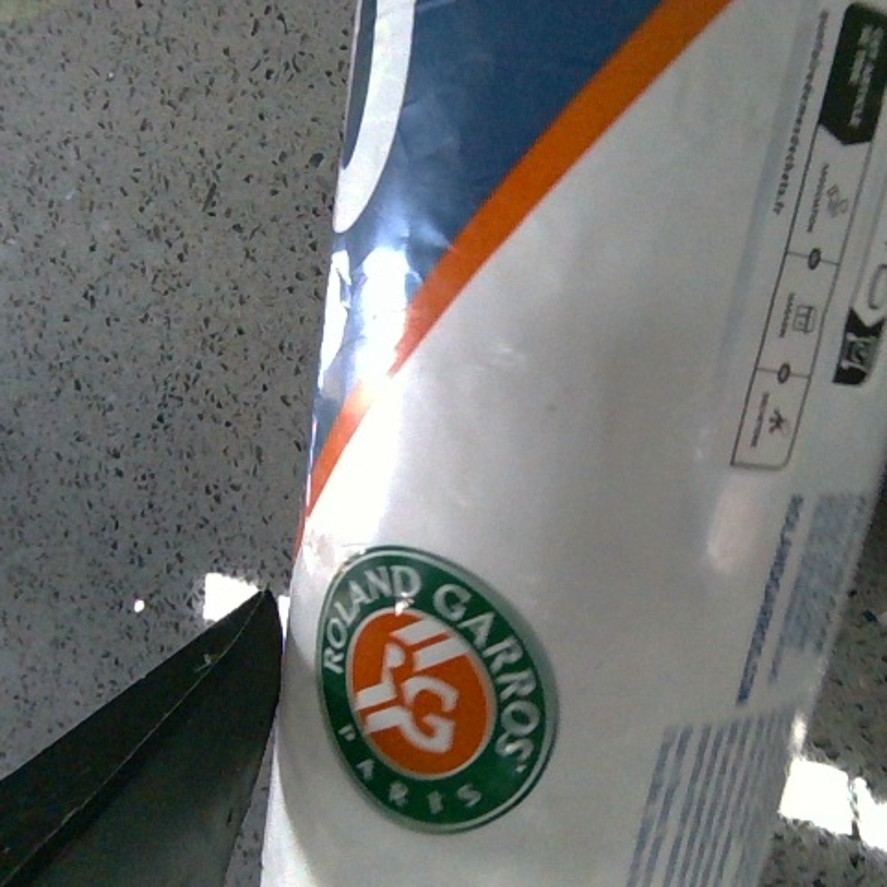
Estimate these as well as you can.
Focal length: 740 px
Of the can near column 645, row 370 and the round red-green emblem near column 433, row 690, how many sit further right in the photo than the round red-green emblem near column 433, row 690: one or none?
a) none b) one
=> b) one
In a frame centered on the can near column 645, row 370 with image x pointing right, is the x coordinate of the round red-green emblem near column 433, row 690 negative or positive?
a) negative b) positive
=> a) negative
